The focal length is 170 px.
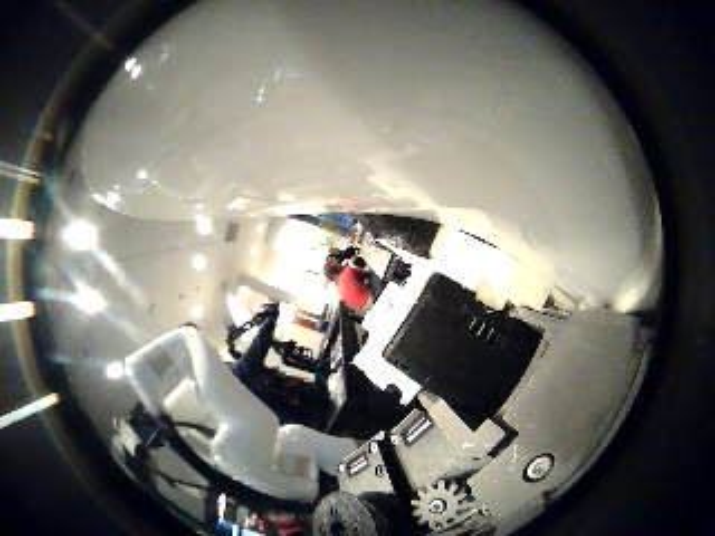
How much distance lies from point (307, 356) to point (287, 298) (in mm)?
4704

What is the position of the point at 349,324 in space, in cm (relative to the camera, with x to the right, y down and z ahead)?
(-4.4, 36.4, 97.8)

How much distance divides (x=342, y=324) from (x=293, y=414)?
538 millimetres

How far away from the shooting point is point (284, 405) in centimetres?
60.2

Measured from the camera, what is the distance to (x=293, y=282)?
207.63 inches

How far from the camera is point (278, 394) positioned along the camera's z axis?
2.043ft

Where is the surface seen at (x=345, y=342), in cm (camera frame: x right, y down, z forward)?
(-5.6, 37.8, 76.8)

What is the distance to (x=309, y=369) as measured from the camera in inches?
34.85

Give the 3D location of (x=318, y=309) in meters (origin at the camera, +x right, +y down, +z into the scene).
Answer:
(-1.260, 1.477, 5.357)

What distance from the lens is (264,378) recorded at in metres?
0.66

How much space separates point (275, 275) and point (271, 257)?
0.61m

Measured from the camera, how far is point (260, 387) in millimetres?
613

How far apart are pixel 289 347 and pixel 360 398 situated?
66.3 centimetres

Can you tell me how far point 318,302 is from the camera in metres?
5.36

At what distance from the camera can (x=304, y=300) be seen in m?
5.29

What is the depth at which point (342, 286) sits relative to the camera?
69.53 inches
